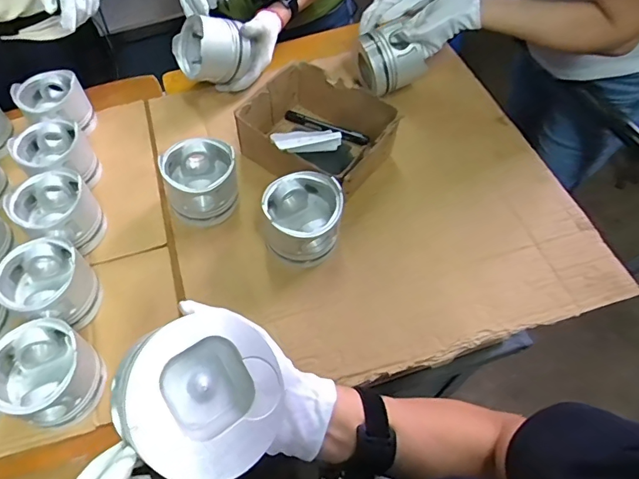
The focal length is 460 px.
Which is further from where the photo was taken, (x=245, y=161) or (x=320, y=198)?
(x=245, y=161)

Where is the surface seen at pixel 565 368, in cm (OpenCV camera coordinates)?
(73.3, 39.0, 149.2)

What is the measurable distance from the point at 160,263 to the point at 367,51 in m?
0.448

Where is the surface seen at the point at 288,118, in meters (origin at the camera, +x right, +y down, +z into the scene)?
(-0.056, -0.206, 0.778)

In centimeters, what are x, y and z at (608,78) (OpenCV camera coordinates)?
(49.4, -28.0, 85.9)

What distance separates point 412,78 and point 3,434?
747 millimetres

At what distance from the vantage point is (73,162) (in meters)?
0.644

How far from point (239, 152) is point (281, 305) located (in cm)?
27.4

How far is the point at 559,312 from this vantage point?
625mm

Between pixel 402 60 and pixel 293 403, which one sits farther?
pixel 402 60

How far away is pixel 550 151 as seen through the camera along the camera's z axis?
1.026m

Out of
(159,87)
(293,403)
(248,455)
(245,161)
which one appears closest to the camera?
(248,455)

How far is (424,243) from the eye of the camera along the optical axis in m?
0.677

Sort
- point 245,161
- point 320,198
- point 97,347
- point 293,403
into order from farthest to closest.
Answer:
point 245,161 → point 320,198 → point 97,347 → point 293,403

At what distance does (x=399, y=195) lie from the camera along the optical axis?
70.6 cm

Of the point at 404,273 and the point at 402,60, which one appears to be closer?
the point at 404,273

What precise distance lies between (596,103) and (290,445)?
82.8cm

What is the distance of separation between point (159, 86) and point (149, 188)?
254mm

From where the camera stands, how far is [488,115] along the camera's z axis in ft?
2.521

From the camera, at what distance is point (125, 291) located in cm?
59.7

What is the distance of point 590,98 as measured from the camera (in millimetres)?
875

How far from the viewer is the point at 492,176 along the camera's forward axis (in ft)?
2.335

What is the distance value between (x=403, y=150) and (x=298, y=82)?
201 millimetres
